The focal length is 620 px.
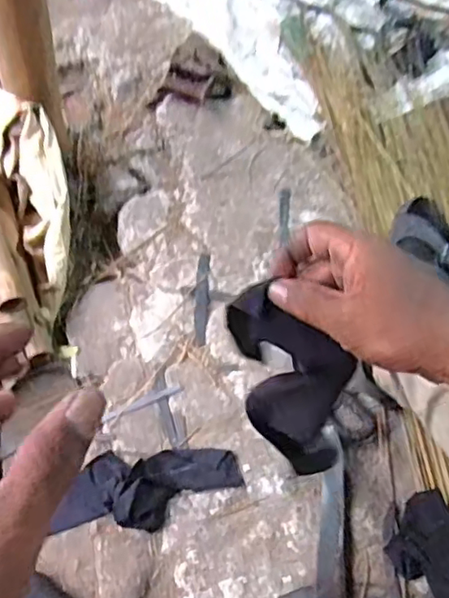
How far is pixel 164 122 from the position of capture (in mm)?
1001

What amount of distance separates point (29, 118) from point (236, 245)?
1.091 ft

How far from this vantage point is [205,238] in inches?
35.18

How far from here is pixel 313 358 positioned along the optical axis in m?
0.437

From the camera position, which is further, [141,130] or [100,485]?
[141,130]

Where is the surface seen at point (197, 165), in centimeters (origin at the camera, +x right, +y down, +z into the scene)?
(-4.1, -20.6, 95.6)

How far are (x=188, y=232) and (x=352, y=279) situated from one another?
0.546 m

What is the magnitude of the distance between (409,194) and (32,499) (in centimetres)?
82.0

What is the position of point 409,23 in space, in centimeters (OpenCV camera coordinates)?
(34.8, -51.7, 115.0)

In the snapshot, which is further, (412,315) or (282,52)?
(282,52)

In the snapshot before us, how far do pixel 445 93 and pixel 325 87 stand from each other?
218 millimetres

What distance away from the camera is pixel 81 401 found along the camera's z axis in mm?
267

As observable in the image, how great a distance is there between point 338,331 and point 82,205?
677 millimetres

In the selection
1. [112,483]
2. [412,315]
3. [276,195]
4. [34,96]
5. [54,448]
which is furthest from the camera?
[276,195]

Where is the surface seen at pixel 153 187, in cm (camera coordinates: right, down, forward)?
(-10.7, -16.8, 93.8)

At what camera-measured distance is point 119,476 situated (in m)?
0.706

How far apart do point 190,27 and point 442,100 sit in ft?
1.514

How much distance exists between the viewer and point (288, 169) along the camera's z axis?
96.4 cm

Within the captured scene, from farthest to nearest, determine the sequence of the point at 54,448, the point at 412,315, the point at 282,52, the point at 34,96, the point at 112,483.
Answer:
the point at 282,52
the point at 34,96
the point at 112,483
the point at 412,315
the point at 54,448

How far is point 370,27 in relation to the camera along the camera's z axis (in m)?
1.143

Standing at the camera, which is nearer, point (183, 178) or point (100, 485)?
point (100, 485)

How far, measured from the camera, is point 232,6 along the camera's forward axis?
3.719 ft

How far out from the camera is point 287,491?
2.383ft
